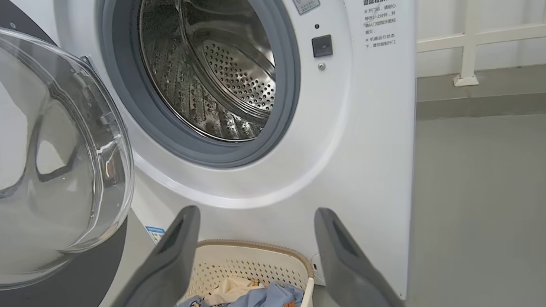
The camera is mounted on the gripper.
Between the spot at x=359, y=201 and the spot at x=452, y=6, the one closer to the camera is the spot at x=359, y=201.
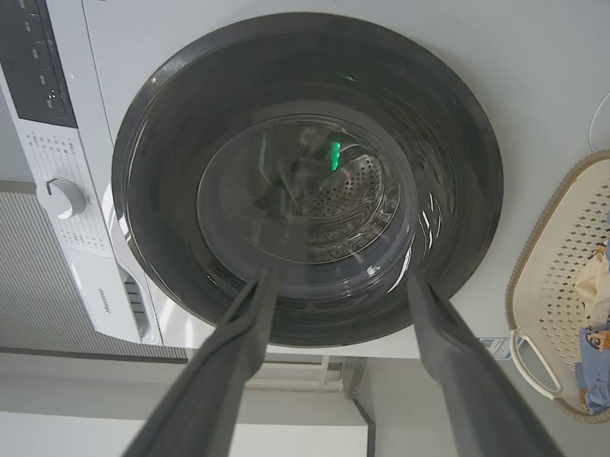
Between the spot at x=42, y=103 and the spot at x=374, y=391, the one closer to the camera is the spot at x=42, y=103.
